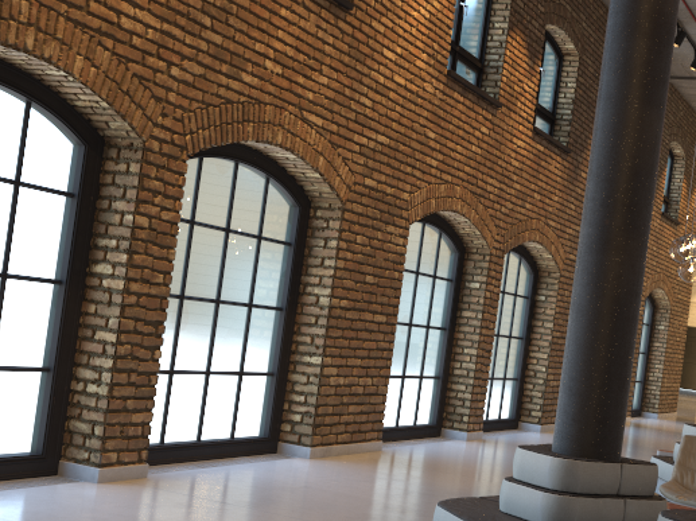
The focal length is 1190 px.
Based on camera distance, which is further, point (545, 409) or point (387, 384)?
point (545, 409)

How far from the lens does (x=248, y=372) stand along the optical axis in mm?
9969

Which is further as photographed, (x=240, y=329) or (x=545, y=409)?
(x=545, y=409)

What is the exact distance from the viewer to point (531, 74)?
14.4m

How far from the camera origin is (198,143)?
8.39 m

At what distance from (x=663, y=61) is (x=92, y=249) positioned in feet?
12.7

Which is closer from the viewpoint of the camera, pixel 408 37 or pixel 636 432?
pixel 408 37

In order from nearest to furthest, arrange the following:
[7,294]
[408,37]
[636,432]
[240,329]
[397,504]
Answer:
[7,294] < [397,504] < [240,329] < [408,37] < [636,432]

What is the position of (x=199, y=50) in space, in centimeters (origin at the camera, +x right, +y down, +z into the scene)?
(-101, -144, 832)

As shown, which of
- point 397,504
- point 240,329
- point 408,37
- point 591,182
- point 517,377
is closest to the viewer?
point 591,182

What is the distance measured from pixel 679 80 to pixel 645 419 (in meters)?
6.49

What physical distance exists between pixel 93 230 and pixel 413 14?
4553mm

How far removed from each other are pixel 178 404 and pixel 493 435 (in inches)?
263

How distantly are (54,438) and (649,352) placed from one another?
17.3 meters

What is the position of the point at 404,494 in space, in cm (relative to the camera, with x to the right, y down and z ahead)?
(43, 176, 888)

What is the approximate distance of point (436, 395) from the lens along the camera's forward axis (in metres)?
13.7

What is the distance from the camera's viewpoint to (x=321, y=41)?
9.79 meters

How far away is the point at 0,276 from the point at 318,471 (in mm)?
3306

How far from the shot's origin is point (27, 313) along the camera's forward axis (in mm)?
7586

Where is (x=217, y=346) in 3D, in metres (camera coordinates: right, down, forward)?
(-1.03, 0.69, 9.53)

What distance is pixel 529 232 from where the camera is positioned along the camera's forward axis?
14.9m

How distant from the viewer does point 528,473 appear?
244 inches

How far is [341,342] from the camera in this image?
10.6 meters
